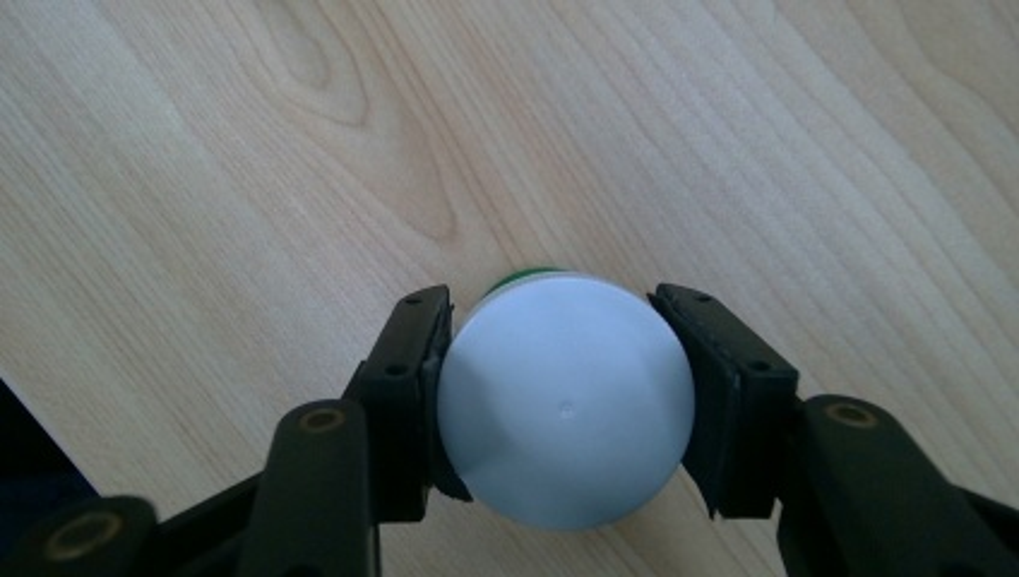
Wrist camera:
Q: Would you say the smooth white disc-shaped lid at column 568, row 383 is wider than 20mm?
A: Yes.
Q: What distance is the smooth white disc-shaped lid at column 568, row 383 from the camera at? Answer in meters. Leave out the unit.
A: 0.073
